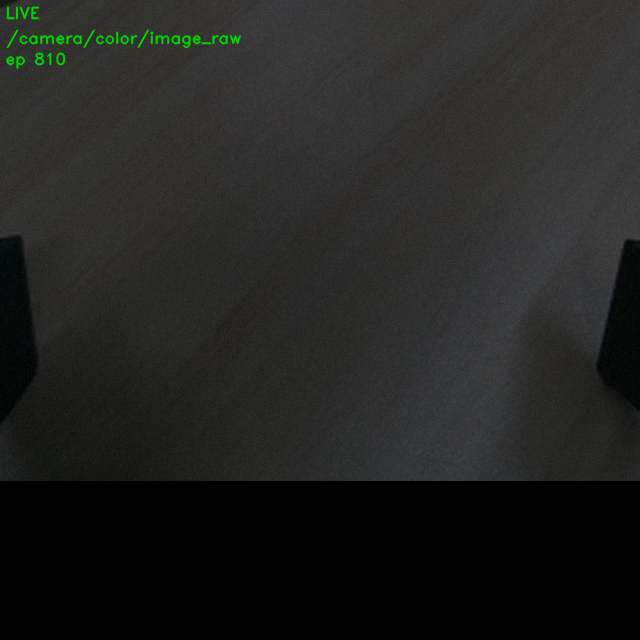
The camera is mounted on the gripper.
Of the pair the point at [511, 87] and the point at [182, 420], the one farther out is the point at [511, 87].
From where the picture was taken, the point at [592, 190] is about 117mm away.
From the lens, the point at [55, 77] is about 118mm away.
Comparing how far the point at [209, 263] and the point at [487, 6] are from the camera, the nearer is the point at [209, 263].
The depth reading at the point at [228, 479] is 90mm.
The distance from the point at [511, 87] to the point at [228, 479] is 95mm.
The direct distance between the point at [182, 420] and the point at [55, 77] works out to 76mm.
